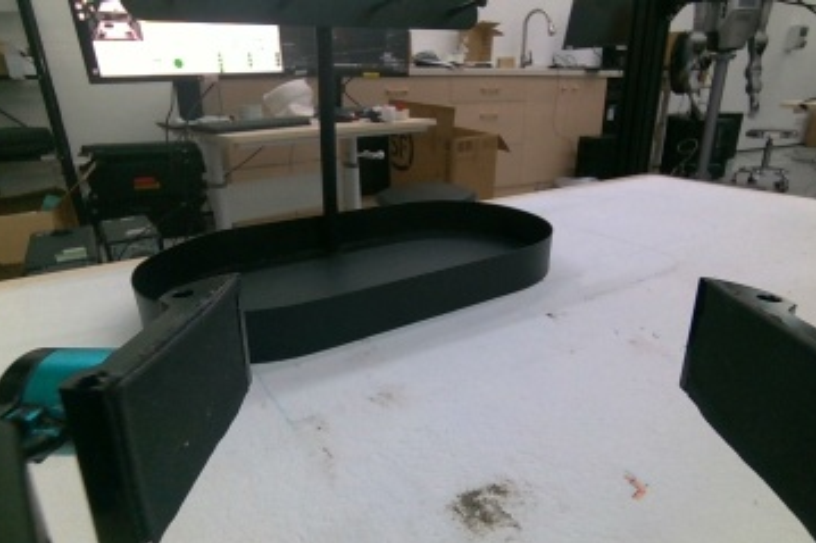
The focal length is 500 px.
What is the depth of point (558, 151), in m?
3.38
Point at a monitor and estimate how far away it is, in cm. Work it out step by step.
Position in the image: (137, 51)
Edges: (80, 42), (278, 42)
Span in pixels = 278 - 80 = 198 px
Real span ~ 58.8 cm
Distance from the camera = focal length * real span / span in pixels = 500 * 58.8 / 198 = 148.5 cm
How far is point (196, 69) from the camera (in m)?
1.57
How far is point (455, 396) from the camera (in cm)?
23.2
